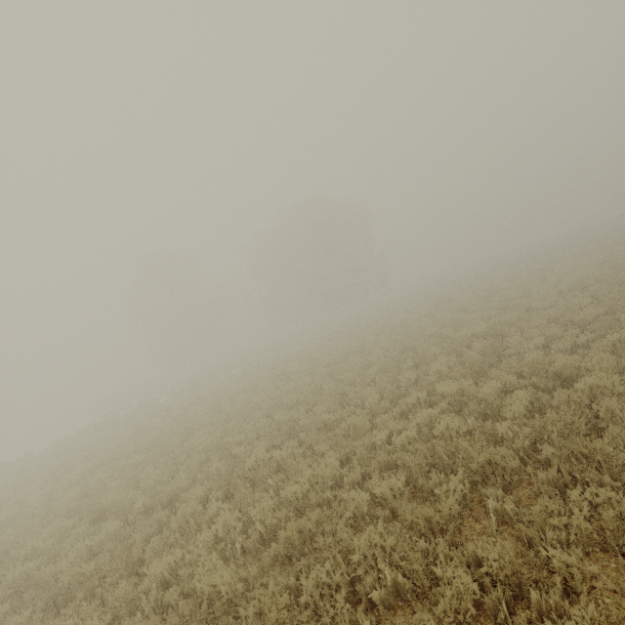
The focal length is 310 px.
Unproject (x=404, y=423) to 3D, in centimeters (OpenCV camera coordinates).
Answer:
(216, 260, 732)

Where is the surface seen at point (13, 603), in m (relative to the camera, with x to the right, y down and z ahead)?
(-5.96, 5.78, 6.22)

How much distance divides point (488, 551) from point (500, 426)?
103 inches

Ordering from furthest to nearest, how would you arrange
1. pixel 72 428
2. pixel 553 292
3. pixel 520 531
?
1. pixel 72 428
2. pixel 553 292
3. pixel 520 531

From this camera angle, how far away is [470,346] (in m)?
12.2

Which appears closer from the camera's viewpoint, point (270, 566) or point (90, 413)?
point (270, 566)

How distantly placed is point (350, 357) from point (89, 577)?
11.9 m

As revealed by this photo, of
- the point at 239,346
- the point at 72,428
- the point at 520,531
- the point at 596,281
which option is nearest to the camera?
the point at 520,531

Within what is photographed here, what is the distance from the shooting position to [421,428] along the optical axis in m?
7.02

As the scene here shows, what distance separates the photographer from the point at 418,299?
3056 cm

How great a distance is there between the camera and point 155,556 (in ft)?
19.5

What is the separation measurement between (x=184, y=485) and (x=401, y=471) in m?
5.59

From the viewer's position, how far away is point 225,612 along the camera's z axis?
424 centimetres

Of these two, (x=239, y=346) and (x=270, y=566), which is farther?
(x=239, y=346)

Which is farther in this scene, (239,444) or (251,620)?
(239,444)

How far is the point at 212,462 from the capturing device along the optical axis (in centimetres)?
856

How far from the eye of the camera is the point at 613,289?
11.0 m

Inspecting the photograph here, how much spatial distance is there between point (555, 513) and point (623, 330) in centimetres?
589
